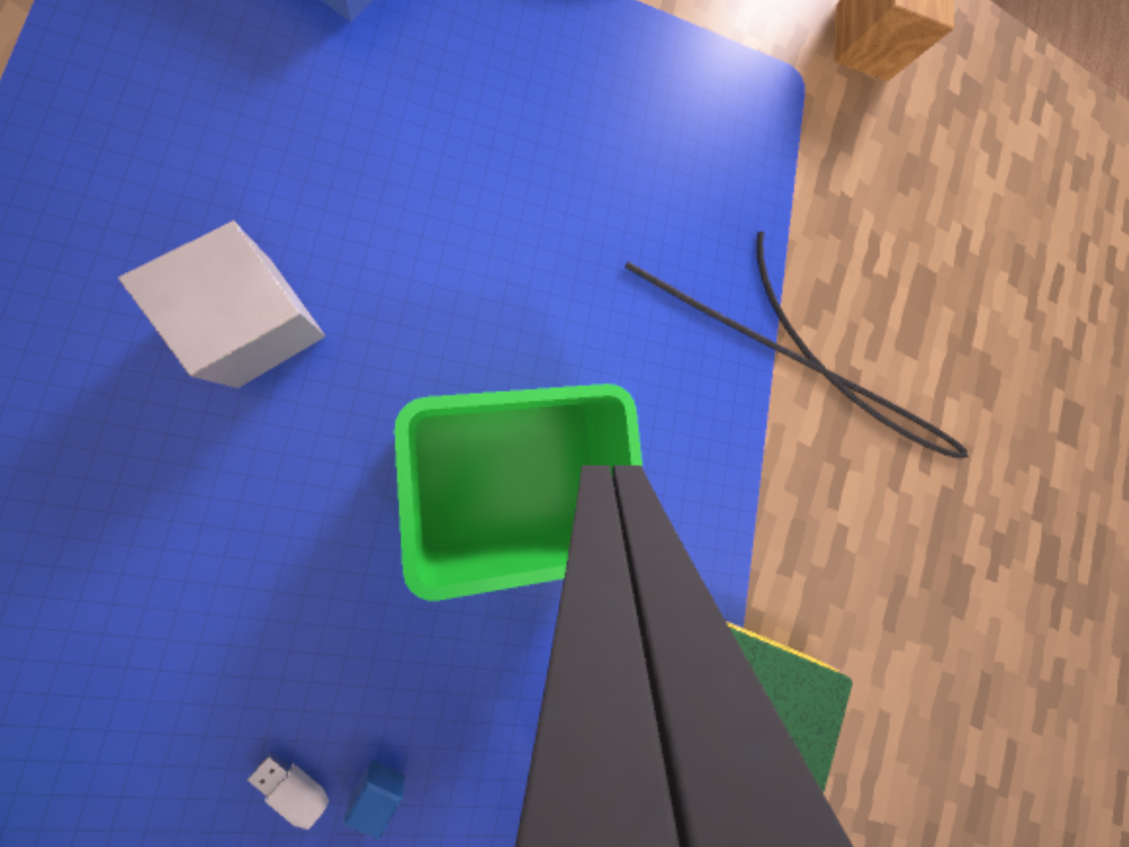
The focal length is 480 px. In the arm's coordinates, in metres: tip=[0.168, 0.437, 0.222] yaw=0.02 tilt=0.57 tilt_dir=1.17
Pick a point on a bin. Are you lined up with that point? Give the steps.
Bin: at (501, 481)
Where the gripper would land: (508, 456)
Gap right in the image ~ -0.004 m
Gap up in the image ~ -0.013 m
Image right, in the arm's axes = (cos(yaw), sin(yaw)) = (cos(0.02), sin(0.02)) = (1.000, 0.020)
Image up, in the arm's axes = (-sin(yaw), cos(yaw)) = (-0.020, 1.000)
Move = gap right * image right + gap up * image up = -0.004 * (1.000, 0.020) + (-0.013) * (-0.020, 1.000) = (-0.004, -0.013) m
Target = tip + move = (0.168, 0.437) + (-0.004, -0.013) = (0.164, 0.424) m
Length of the move = sqrt((-0.004)**2 + (-0.013)**2) = 0.014 m
Lined up (within 0.02 m)? 0.014 < 0.02, so yes
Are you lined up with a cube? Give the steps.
Cube: at (222, 306)
Where the gripper would land: (508, 456)
Gap right in the image ~ -0.127 m
Gap up in the image ~ 0.065 m
Image right, in the arm's axes = (cos(yaw), sin(yaw)) = (cos(0.02), sin(0.02)) = (1.000, 0.020)
Image up, in the arm's axes = (-sin(yaw), cos(yaw)) = (-0.020, 1.000)
Move = gap right * image right + gap up * image up = -0.127 * (1.000, 0.020) + 0.065 * (-0.020, 1.000) = (-0.128, 0.062) m
Target = tip + move = (0.168, 0.437) + (-0.128, 0.062) = (0.040, 0.499) m
Length of the move = sqrt((-0.128)**2 + 0.062**2) = 0.142 m
Lined up (within 0.02 m)? 0.142 >= 0.02, so no
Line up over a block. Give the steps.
Block: at (894, 12)
Where the gripper would land: (508, 456)
Gap right in the image ~ 0.248 m
Gap up in the image ~ 0.292 m
Image right, in the arm's axes = (cos(yaw), sin(yaw)) = (cos(0.02), sin(0.02)) = (1.000, 0.020)
Image up, in the arm's axes = (-sin(yaw), cos(yaw)) = (-0.020, 1.000)
Move = gap right * image right + gap up * image up = 0.248 * (1.000, 0.020) + 0.292 * (-0.020, 1.000) = (0.242, 0.297) m
Target = tip + move = (0.168, 0.437) + (0.242, 0.297) = (0.410, 0.734) m
Length of the move = sqrt(0.242**2 + 0.297**2) = 0.383 m
Lined up to begin with (within 0.02 m)? 0.383 >= 0.02, so no
